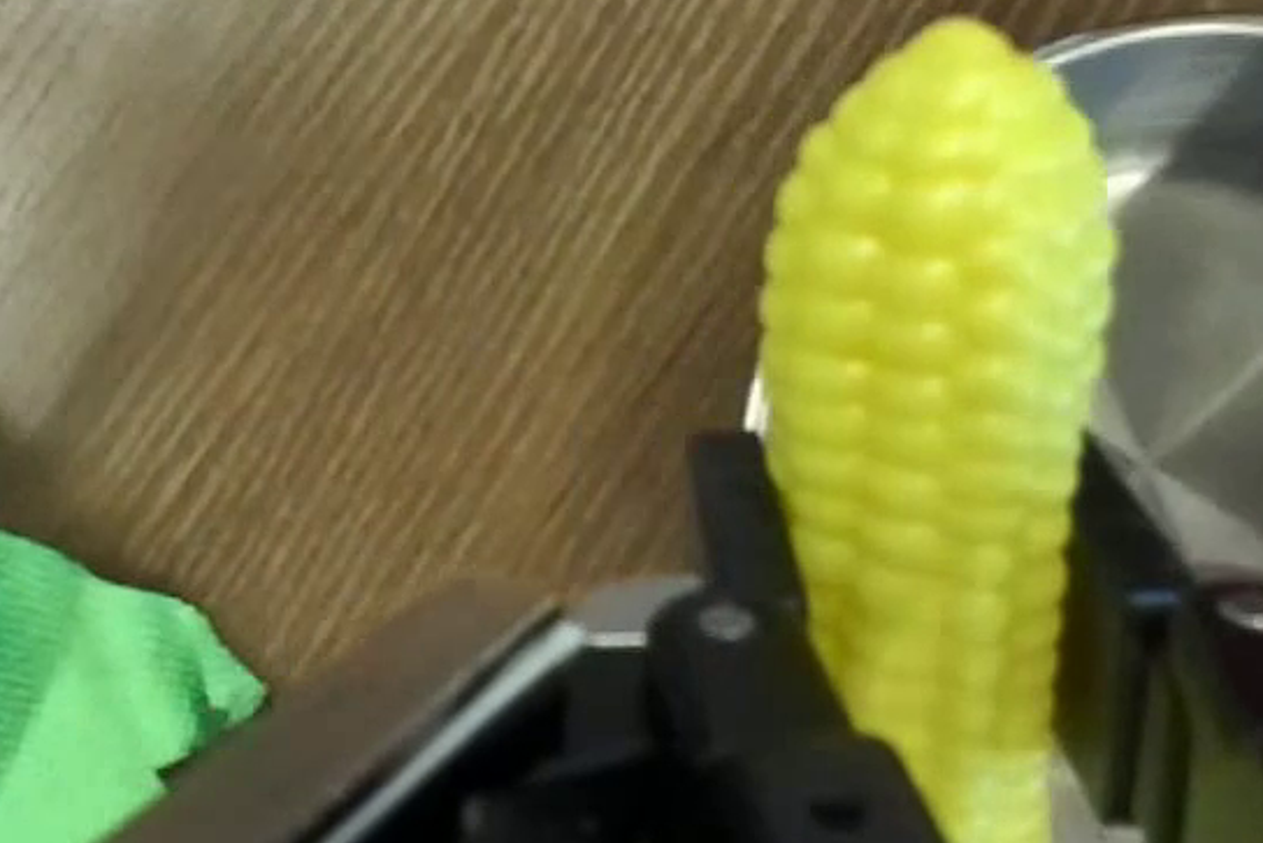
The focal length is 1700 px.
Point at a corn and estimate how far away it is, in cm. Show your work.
Position in the image: (939, 240)
Edge pixels: (767, 443), (1074, 479)
Apparent size = √((1074 − 767)² + (479 − 443)²) = 309 px
Physical size ≈ 2.8 cm
Distance = focal length × physical size / apparent size = 1700 × 2.8 / 309 = 15.4 cm
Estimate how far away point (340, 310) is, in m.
0.266
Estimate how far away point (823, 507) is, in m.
0.156
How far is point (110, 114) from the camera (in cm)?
26.0
